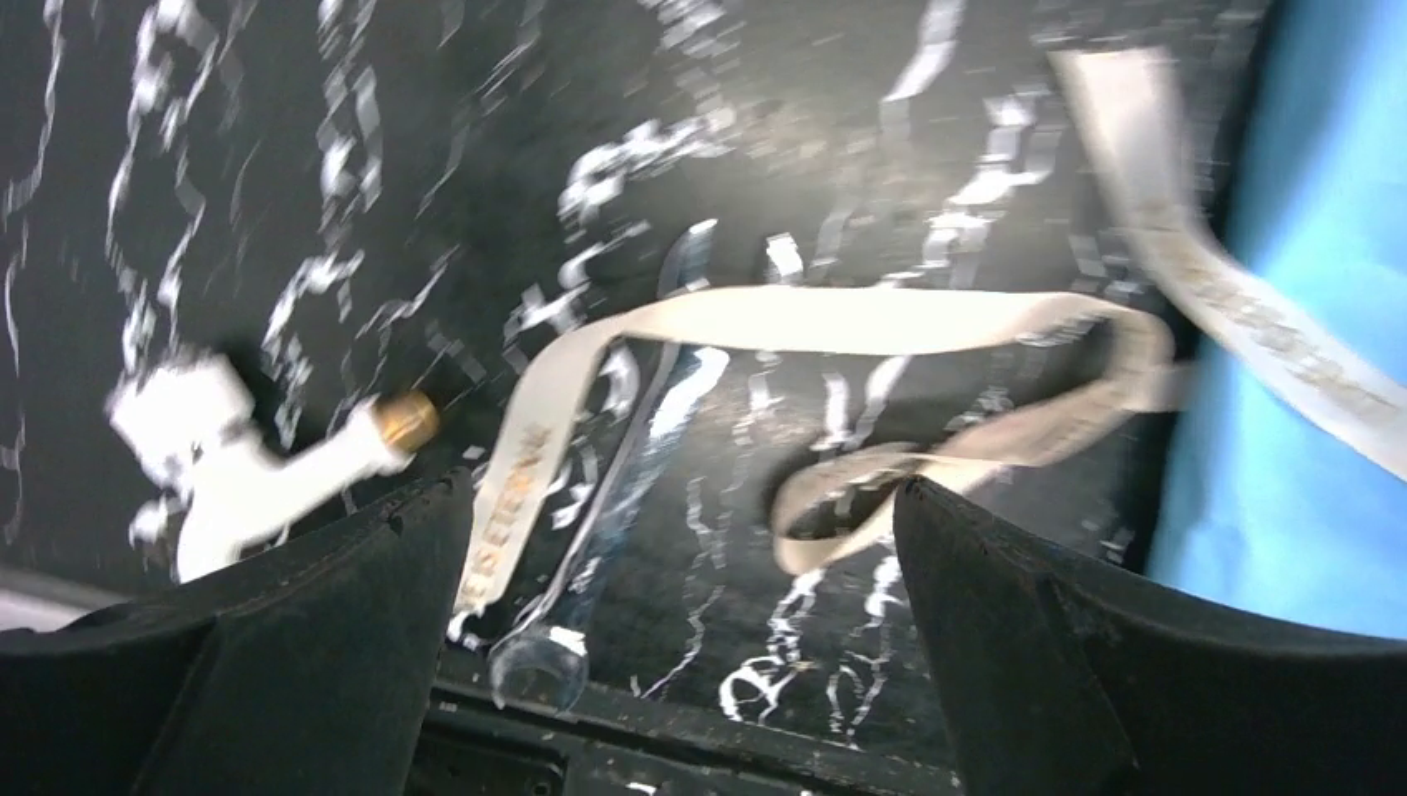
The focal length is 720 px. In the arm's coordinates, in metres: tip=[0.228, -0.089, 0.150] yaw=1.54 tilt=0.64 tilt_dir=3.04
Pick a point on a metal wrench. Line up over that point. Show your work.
Metal wrench: at (545, 642)
Going straight down, the gripper lands at: (665, 371)
Gap right in the picture ≈ -0.050 m
Gap up in the picture ≈ -0.116 m
Picture right, in the arm's axes = (cos(yaw), sin(yaw)) = (cos(1.54), sin(1.54)) = (0.031, 1.000)
Picture up, in the arm's axes = (-sin(yaw), cos(yaw)) = (-1.000, 0.031)
Move = gap right * picture right + gap up * picture up = -0.050 * (0.031, 1.000) + (-0.116) * (-1.000, 0.031) = (0.114, -0.054) m
Goal = tip + move = (0.228, -0.089) + (0.114, -0.054) = (0.342, -0.143) m
Length of the move = sqrt(0.114^2 + (-0.054)^2) = 0.126 m
Lined up before moving (within 0.02 m)? 0.126 >= 0.02, so no
